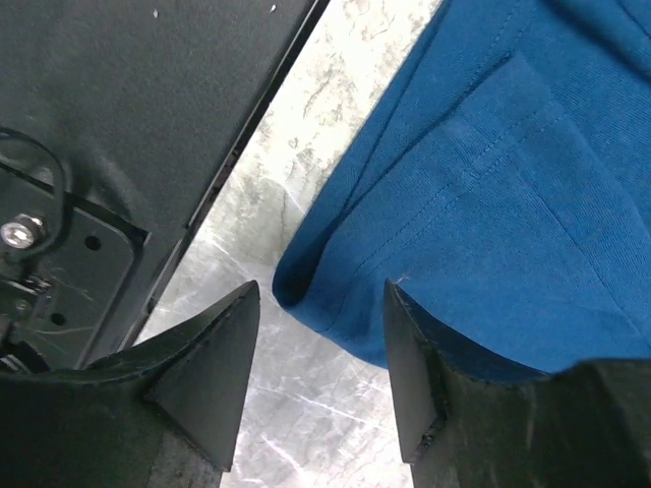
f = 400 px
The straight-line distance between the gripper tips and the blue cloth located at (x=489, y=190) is 7.4 cm.
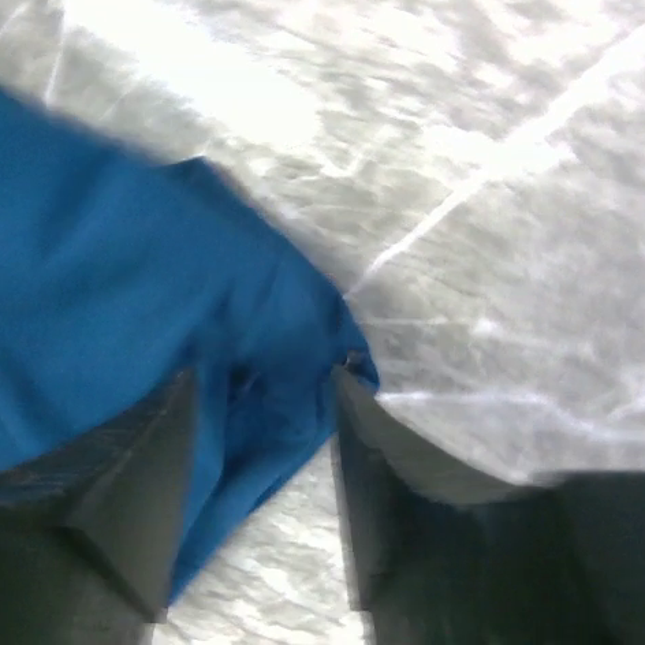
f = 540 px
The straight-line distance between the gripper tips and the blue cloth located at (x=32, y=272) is 10.5 cm.
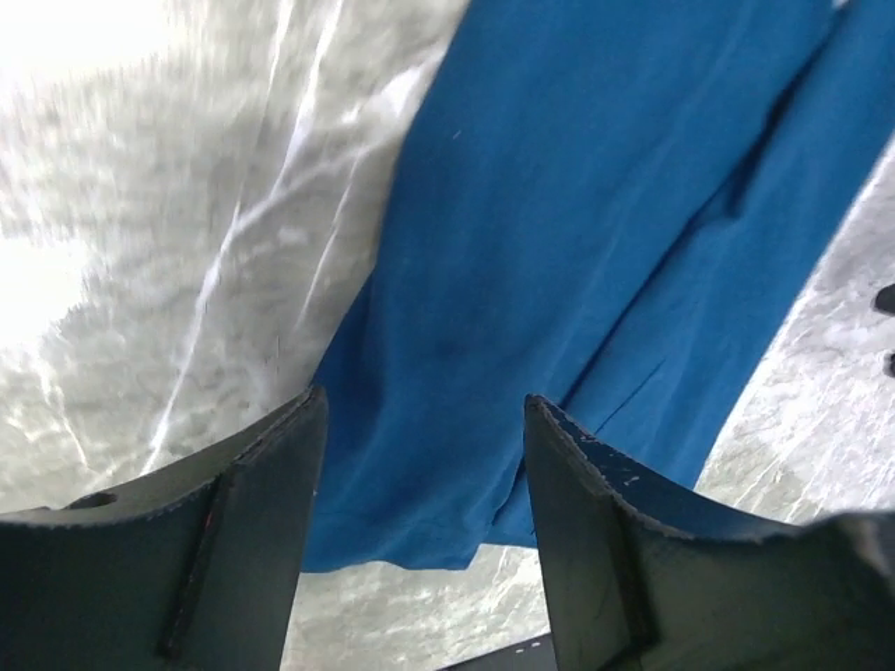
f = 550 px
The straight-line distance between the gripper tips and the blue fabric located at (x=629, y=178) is 12.5 cm.
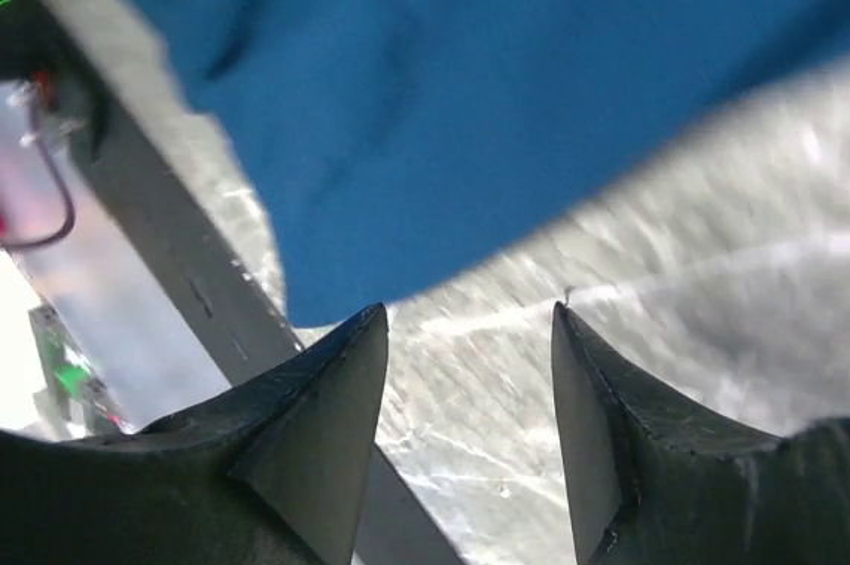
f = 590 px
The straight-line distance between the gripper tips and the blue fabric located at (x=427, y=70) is 8.3 cm.
